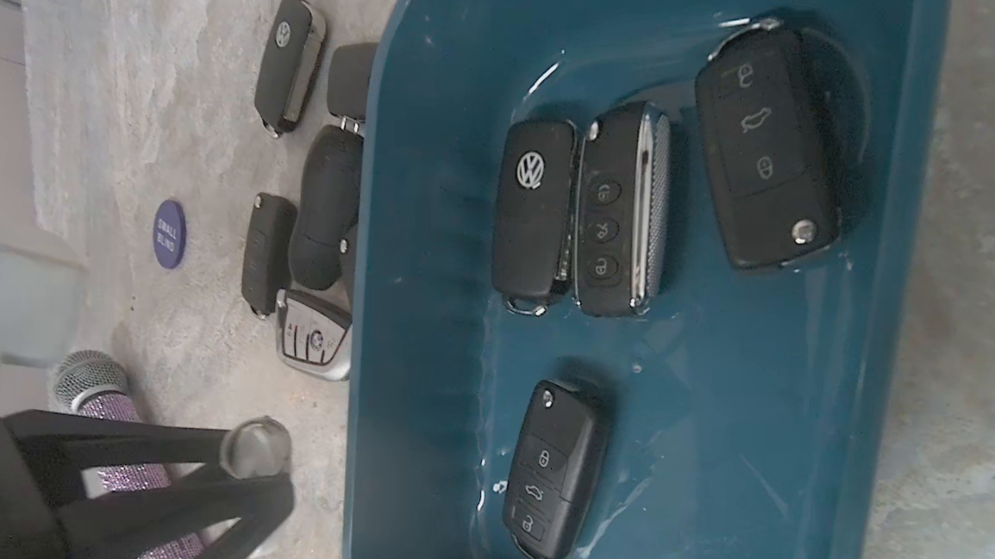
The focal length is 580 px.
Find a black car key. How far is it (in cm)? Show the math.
Location: (554, 464)
Edges: (528, 555), (577, 395)
Span in pixels = sqrt((577 - 528)**2 + (555 - 395)**2) = 167 px
Physical span ~ 6.5 cm
Distance = focal length * physical span / span in pixels = 580 * 6.5 / 167 = 22.6 cm
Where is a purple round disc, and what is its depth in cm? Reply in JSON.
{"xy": [169, 216], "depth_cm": 45.8}
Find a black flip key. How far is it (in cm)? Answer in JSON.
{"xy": [537, 166], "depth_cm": 21.9}
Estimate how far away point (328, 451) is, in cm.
34.5
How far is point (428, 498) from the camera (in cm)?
24.3
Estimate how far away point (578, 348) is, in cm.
23.1
